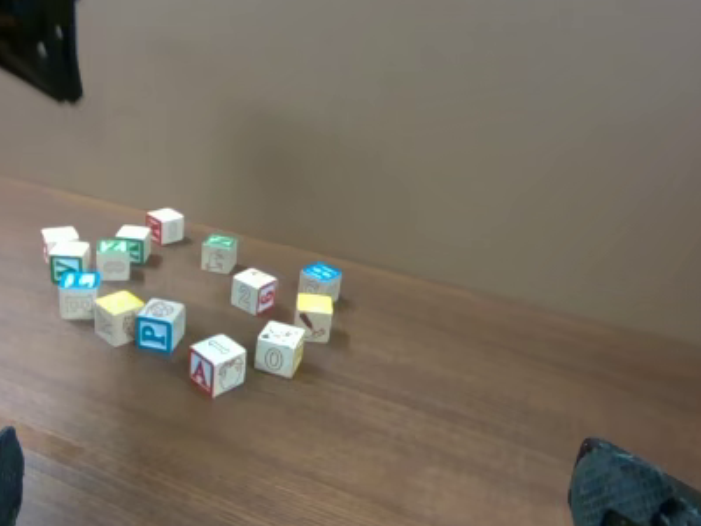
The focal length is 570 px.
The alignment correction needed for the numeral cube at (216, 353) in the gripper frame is 5.9 cm to the left and 15.8 cm down.
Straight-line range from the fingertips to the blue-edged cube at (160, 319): 35.5 cm.
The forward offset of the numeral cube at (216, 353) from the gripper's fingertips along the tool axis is 26.4 cm.
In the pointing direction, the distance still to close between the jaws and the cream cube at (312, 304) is 34.7 cm.
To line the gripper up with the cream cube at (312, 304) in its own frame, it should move 1.0 cm to the right and 16.4 cm down.
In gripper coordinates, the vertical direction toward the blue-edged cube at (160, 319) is down.
